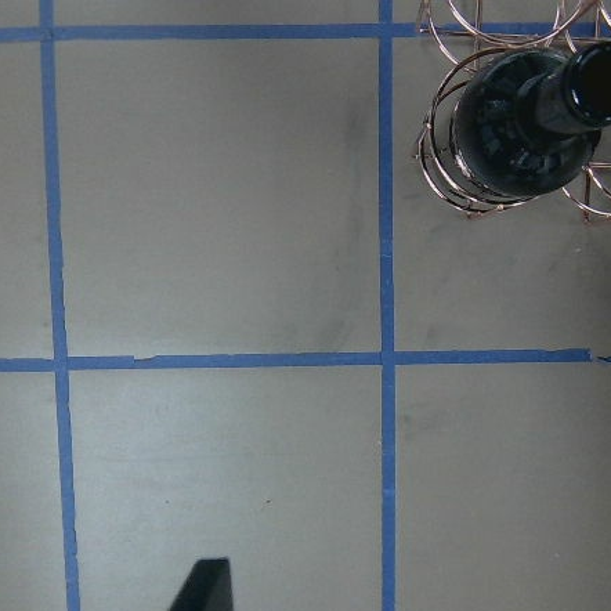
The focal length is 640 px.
1. The bottle at (x=530, y=116) is the target. How far do I shift sideways and vertically to align? In centimeters, please. Leave out the unit. Use signs: + is right and down.
[5.4, -14.0]
2. Would the bottle at (x=530, y=116) remain out ahead of the end effector after it moves 20 cm forward? Return a boolean.
false
